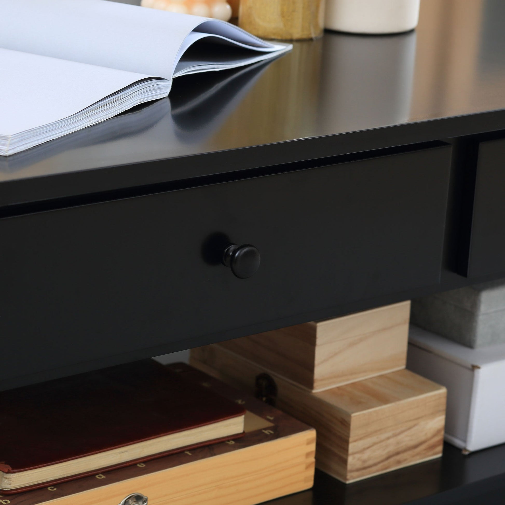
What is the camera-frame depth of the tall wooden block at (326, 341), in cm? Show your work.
Edges: (219, 344), (409, 302)
True size across the view ≈ 17.9 cm
Size in pixels = sqrt((409 - 219)^2 + (344 - 302)^2) = 195 px
Focal length ≈ 2260 px
Distance = focal length * true size / size in pixels = 2260 * 17.9 / 195 = 207.5 cm
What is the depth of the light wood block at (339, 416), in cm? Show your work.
Edges: (190, 363), (446, 395)
True size across the view ≈ 23.5 cm
Size in pixels = sqrt((446 - 190)^2 + (395 - 363)^2) = 258 px
Distance = focal length * true size / size in pixels = 2260 * 23.5 / 258 = 205.9 cm
